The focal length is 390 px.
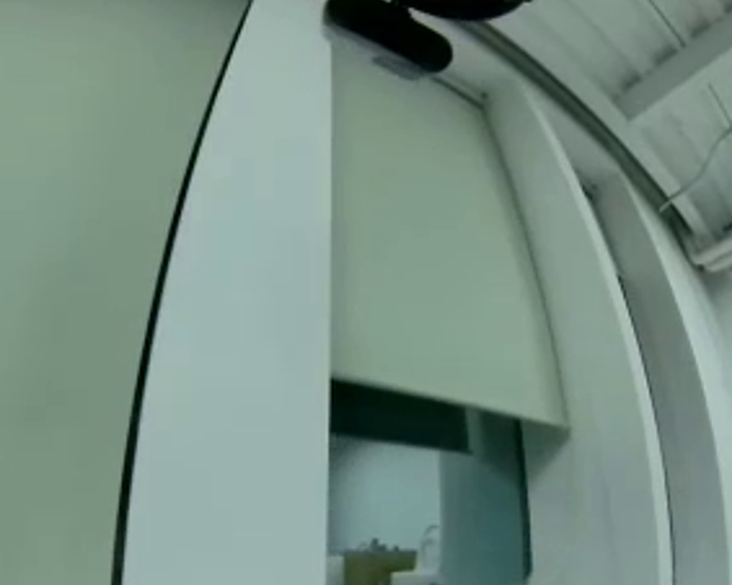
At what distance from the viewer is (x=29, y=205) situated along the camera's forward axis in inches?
22.42

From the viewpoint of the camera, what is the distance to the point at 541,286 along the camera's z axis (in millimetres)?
1214

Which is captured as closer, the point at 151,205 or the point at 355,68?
the point at 151,205

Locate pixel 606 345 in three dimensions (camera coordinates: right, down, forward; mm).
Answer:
(637, 106, 970)

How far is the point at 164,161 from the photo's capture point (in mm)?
759

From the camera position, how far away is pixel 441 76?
170.4 centimetres

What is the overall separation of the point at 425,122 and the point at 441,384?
0.961m

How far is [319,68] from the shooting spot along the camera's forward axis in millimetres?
890

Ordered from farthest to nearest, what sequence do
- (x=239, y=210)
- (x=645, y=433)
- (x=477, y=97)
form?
1. (x=477, y=97)
2. (x=645, y=433)
3. (x=239, y=210)

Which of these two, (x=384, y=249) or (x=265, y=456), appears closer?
(x=265, y=456)

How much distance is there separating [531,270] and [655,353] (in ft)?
2.964

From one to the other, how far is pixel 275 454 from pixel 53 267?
502mm

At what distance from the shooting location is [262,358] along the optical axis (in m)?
0.448

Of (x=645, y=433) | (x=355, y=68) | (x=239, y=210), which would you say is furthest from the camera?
(x=355, y=68)

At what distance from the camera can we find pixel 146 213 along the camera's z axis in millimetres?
680

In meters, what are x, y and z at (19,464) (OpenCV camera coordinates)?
(-0.495, 0.209, 0.390)

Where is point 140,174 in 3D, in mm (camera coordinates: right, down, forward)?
(-424, -253, 716)

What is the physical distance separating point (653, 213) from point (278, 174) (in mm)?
2533

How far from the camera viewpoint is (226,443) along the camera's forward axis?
0.369 metres

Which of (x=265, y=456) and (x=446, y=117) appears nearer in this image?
(x=265, y=456)

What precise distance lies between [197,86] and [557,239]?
42.92 inches

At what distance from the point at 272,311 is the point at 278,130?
1.214ft

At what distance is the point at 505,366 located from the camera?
3.007 feet
